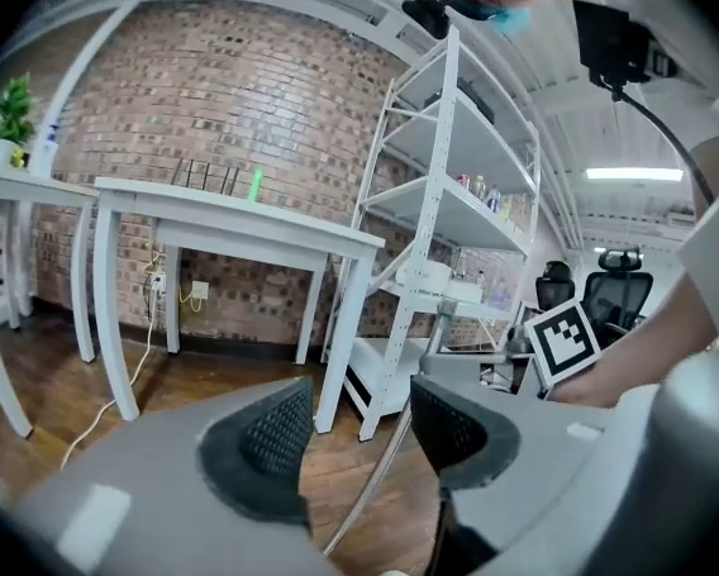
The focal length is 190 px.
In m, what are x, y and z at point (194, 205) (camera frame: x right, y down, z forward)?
(-0.374, -0.185, 0.334)

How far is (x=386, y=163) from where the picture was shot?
3.622 feet

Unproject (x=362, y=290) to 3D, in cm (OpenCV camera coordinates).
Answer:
(0.9, 0.7, 56.8)

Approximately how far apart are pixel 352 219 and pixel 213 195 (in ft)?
2.609

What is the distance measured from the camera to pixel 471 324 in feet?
6.260

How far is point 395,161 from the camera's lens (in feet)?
3.683

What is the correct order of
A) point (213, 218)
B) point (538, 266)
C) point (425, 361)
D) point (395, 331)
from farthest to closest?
1. point (538, 266)
2. point (395, 331)
3. point (213, 218)
4. point (425, 361)

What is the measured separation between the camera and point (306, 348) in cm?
106.7

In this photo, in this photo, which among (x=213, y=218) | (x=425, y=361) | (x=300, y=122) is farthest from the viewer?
(x=300, y=122)

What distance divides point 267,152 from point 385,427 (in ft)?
4.789

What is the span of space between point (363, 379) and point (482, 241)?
3.513 feet

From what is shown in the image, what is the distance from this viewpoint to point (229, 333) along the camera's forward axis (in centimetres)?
93.2

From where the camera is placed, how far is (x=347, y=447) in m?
0.600

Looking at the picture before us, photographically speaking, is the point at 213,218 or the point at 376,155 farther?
the point at 376,155

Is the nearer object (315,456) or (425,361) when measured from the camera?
(425,361)

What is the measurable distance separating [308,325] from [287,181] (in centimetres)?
79.3

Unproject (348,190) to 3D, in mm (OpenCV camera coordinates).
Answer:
(-64, -574, 1048)

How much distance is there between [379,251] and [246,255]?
87.6 centimetres

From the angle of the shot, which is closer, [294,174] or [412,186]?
[412,186]

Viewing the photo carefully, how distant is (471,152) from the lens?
2.673 ft

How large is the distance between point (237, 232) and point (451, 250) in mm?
1547

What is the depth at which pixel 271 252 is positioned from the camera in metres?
0.493

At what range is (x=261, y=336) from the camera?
101.3 cm
